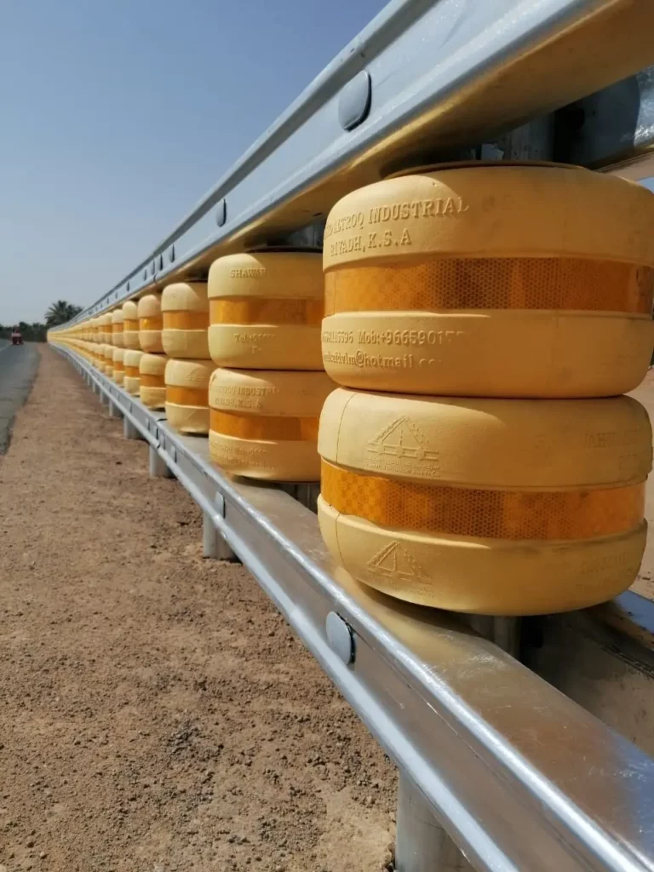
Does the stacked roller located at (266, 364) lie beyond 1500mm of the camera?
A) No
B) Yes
B
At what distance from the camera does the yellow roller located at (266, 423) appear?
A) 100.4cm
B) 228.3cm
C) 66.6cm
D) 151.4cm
B
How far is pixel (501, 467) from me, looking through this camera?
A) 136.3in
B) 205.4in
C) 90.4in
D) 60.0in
D
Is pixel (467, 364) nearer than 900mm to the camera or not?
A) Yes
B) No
B
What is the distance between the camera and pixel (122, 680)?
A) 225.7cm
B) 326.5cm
A
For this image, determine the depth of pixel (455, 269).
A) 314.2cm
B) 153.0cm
B
